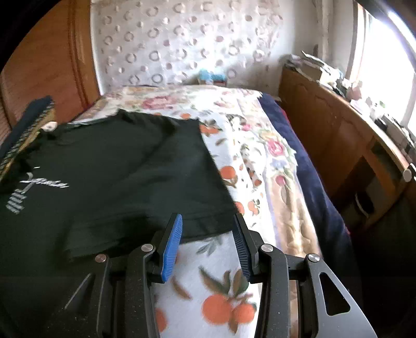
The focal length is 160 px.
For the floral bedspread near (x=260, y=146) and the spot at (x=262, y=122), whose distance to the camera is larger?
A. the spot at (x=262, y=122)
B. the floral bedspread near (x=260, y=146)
A. the spot at (x=262, y=122)

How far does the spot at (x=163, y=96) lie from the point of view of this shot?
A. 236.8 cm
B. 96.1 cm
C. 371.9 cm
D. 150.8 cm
B. 96.1 cm

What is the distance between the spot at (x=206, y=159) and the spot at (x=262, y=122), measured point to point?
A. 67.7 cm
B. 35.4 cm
A. 67.7 cm

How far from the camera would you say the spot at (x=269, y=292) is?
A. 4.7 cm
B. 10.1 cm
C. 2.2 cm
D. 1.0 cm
A. 4.7 cm

